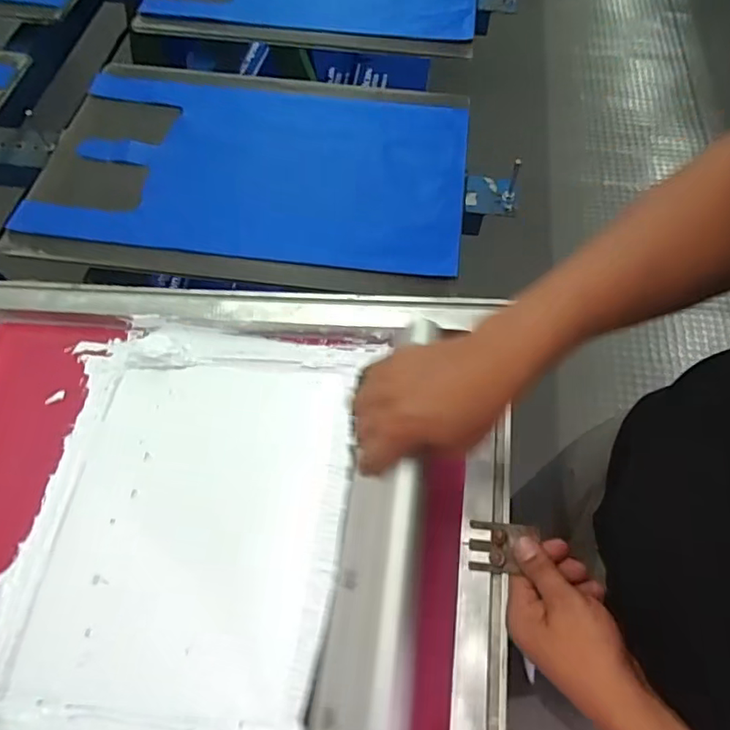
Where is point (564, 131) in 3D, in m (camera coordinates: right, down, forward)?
(0.747, -0.877, 1.982)

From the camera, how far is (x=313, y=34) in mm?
925

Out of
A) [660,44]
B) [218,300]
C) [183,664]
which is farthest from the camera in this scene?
[660,44]

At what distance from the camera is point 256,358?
23.20 inches

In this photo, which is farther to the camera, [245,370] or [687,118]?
[687,118]

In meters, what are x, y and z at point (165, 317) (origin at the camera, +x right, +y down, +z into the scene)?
(-0.219, -0.053, 0.606)

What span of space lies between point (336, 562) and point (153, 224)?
0.529 m

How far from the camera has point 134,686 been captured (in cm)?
45.6

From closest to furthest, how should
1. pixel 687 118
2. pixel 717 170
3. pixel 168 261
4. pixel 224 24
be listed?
1. pixel 717 170
2. pixel 168 261
3. pixel 224 24
4. pixel 687 118

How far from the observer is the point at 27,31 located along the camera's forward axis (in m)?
0.963

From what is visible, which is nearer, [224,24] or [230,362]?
[230,362]

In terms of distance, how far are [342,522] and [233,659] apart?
0.451 feet

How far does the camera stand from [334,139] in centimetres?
82.4

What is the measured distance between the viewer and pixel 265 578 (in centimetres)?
49.0

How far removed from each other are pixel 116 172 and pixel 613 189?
5.265 ft

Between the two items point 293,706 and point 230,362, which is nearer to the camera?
point 293,706

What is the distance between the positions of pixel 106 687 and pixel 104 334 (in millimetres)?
354

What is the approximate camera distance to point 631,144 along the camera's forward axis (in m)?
1.859

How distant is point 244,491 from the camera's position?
1.738 ft

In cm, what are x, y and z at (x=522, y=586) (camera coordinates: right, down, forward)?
(11.9, 16.6, 41.3)

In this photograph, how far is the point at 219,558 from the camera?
0.504m

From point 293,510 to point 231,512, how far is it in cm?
6.0

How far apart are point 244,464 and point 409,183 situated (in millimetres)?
479
